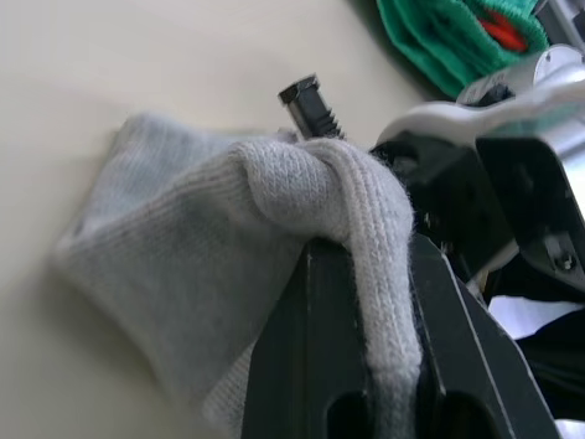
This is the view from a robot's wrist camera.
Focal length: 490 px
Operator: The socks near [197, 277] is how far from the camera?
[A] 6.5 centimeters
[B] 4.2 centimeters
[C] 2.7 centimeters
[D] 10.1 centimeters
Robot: [D] 10.1 centimeters
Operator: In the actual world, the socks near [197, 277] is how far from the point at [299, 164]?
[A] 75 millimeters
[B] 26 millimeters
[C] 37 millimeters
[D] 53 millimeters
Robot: [C] 37 millimeters
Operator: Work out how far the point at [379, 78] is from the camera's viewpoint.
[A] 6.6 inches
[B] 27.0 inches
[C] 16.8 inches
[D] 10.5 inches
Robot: [D] 10.5 inches
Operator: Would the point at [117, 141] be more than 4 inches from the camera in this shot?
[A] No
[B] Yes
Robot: [B] Yes
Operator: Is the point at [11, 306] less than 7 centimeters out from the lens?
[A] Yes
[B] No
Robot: [B] No
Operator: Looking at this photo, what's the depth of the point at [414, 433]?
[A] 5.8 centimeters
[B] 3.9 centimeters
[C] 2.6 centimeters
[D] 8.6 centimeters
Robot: [A] 5.8 centimeters
